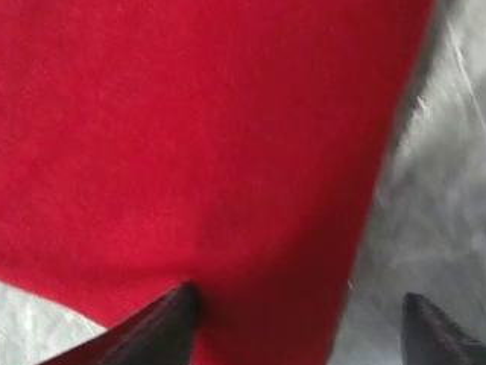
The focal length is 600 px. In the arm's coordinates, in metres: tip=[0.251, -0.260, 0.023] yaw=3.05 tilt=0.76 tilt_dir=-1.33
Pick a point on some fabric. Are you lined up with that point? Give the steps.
Fabric: at (122, 81)
Spot straight below the gripper: (307, 296)
Offset right in the picture ≈ -0.048 m
Offset up in the picture ≈ 0.055 m
Picture right, in the arm's axes = (cos(yaw), sin(yaw)) = (cos(3.05), sin(3.05)) = (-0.996, 0.091)
Picture up, in the arm's axes = (-sin(yaw), cos(yaw)) = (-0.091, -0.996)
Move = offset right × picture right + offset up × picture up = -0.048 × (-0.996, 0.091) + 0.055 × (-0.091, -0.996) = (0.043, -0.059) m
Target = tip + move = (0.251, -0.260) + (0.043, -0.059) = (0.294, -0.319) m
Distance to move = √(0.043² + (-0.059)²) = 0.073 m
Lined up (within 0.02 m)? 0.073 ≥ 0.02, so no
